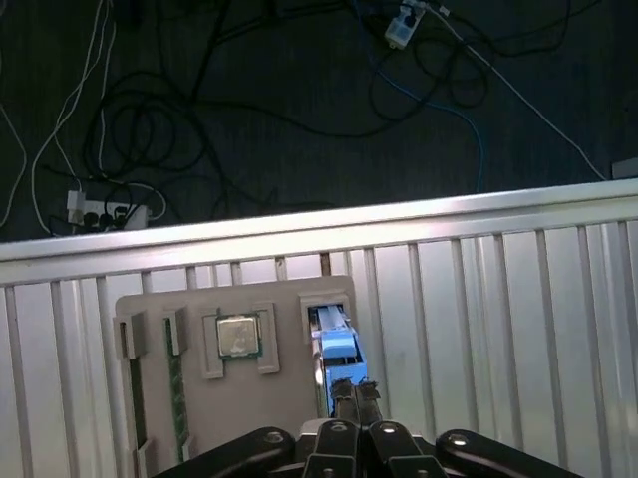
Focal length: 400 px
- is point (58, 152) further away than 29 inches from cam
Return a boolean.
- true
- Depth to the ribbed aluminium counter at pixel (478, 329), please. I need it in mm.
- Depth: 353 millimetres.
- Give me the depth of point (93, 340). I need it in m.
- It's 0.341 metres away.
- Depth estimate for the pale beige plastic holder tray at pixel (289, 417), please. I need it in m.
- That's 0.341 metres.
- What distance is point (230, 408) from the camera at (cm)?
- About 34.0 centimetres.
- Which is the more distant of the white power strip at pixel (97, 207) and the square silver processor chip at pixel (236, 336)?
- The white power strip, it's more distant.
